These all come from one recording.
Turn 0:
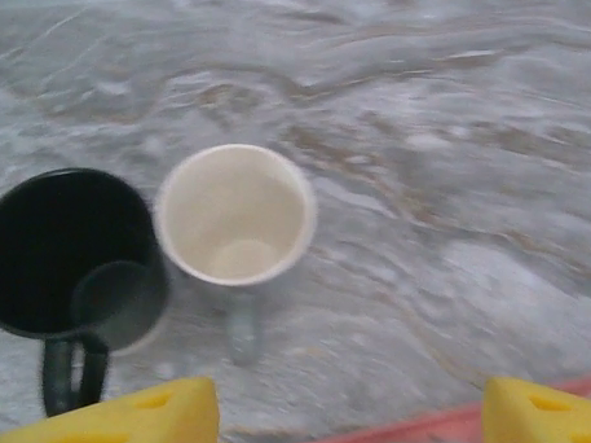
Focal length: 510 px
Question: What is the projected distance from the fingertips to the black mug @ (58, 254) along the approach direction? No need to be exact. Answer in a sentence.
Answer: Projected onto the approach axis, the distance from the fingertips to the black mug @ (58, 254) comes to 181mm.

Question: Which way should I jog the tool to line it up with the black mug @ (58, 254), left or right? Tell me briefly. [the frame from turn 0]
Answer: The black mug @ (58, 254) lies to the gripper's left.

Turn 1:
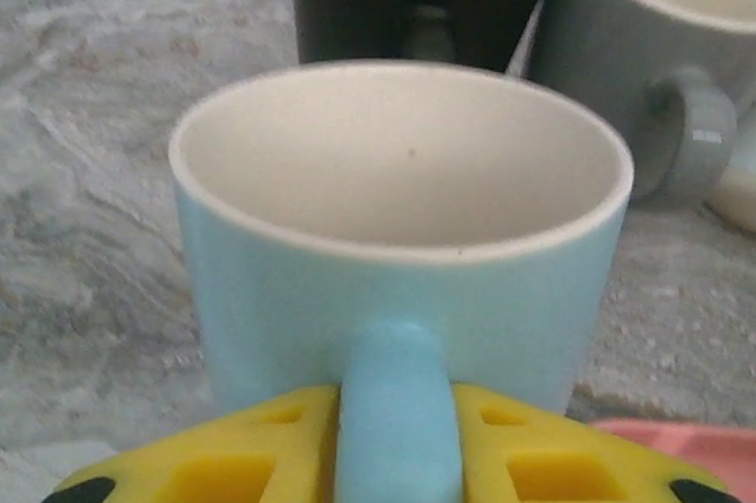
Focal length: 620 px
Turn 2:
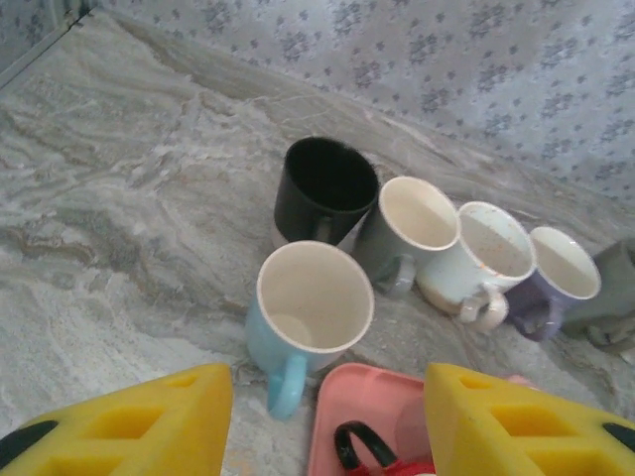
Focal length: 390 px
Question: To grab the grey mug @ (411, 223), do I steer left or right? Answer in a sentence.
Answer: Relative to my fingers, the grey mug @ (411, 223) is on my right.

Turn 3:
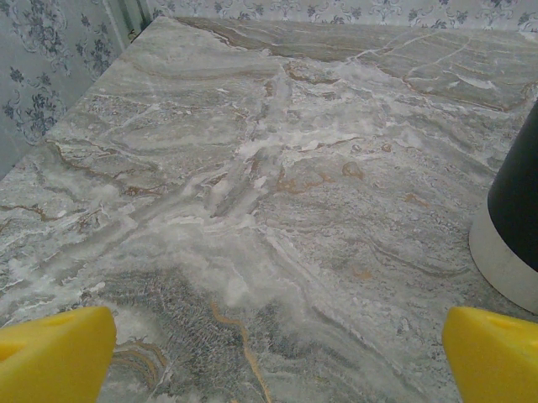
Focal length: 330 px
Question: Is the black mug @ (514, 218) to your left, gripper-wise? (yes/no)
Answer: No.

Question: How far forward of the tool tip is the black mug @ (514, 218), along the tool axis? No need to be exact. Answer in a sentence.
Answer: Along the gripper's pointing direction, the black mug @ (514, 218) lies ahead of the fingertips by 52mm.

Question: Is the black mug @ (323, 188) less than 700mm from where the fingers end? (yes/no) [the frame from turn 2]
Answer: Yes.

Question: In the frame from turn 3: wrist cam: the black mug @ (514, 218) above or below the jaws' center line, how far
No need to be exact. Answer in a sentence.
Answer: Measured in the wrist cam image, the black mug @ (514, 218)'s vertical distance from the end effector's aim line is 7mm up.

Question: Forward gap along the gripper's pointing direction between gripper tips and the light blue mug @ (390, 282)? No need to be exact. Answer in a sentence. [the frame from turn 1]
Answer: The along-axis distance from the fingertips to the light blue mug @ (390, 282) works out to 7mm.

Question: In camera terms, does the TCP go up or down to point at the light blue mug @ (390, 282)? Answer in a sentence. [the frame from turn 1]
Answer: To face the light blue mug @ (390, 282) head-on, the arm should shift in its camera frame up.

